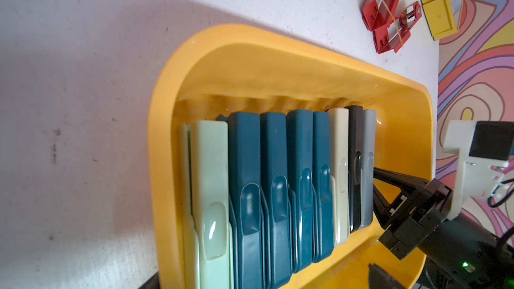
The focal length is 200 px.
**Fingertips: closer than 0.17 metres to the yellow storage box near (261,69)?**
yep

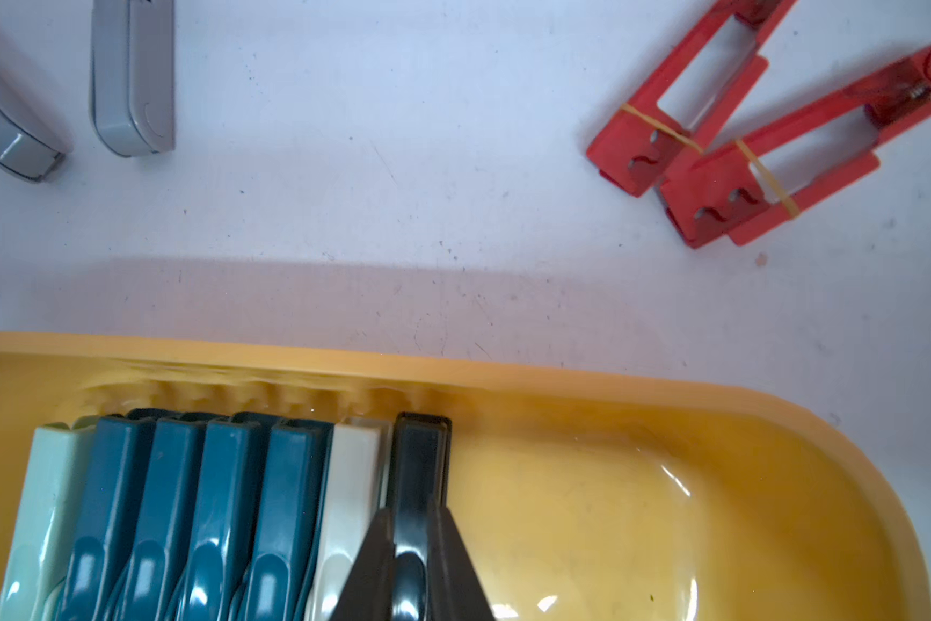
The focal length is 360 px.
**Fingertips: closer than 0.2 metres to the yellow storage box near (698,403)?**
yep

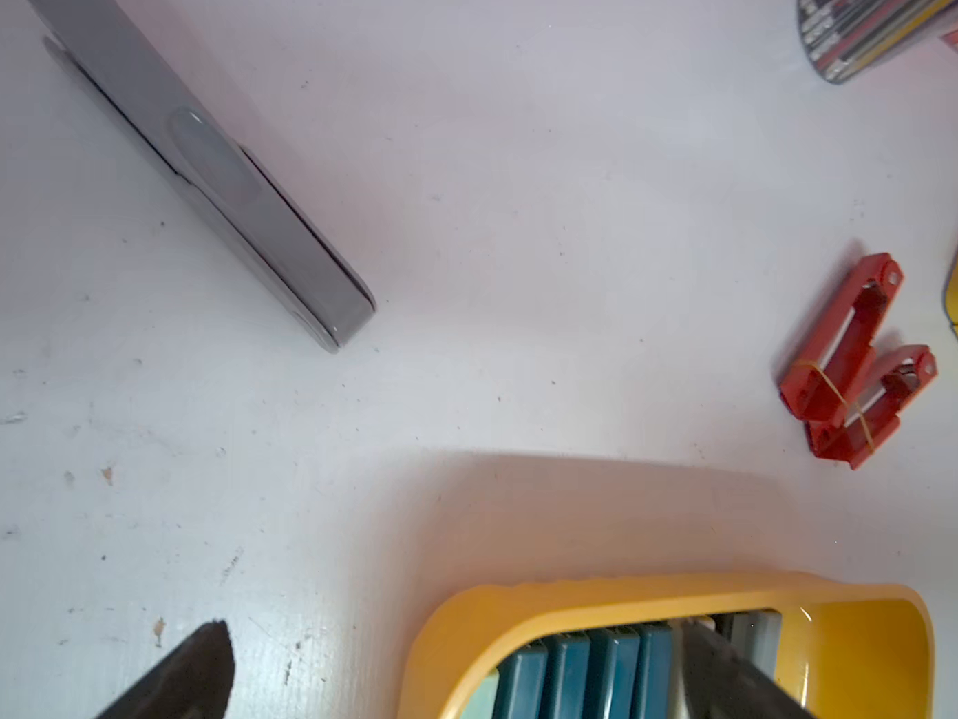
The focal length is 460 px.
**Fingertips: closer than 0.27 metres to the dark grey pliers near (214,170)?**
yep

